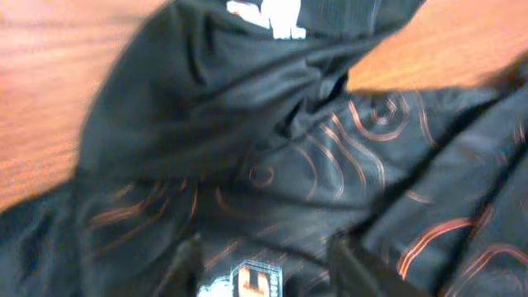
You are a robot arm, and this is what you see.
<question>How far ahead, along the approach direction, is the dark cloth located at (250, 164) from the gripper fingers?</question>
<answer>about 77 millimetres</answer>
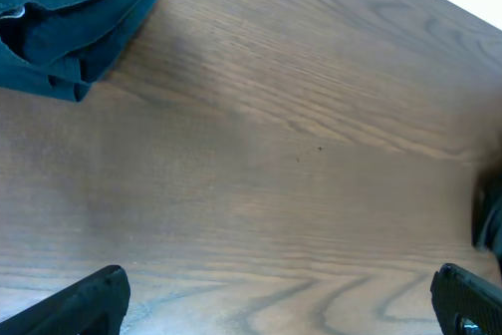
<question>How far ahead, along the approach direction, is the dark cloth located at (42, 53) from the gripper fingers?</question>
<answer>about 172 millimetres</answer>
